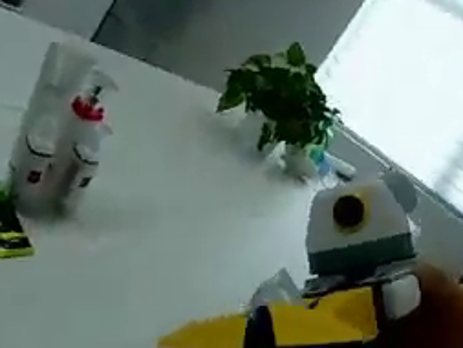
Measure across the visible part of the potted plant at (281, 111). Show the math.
Actual size ≈ 40.2 cm
Edges: (248, 58), (309, 156)
Apparent size = √((309 - 248)² + (156 - 58)²) = 115 px
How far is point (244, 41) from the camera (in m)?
3.00
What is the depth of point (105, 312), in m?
0.33
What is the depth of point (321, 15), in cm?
276.7
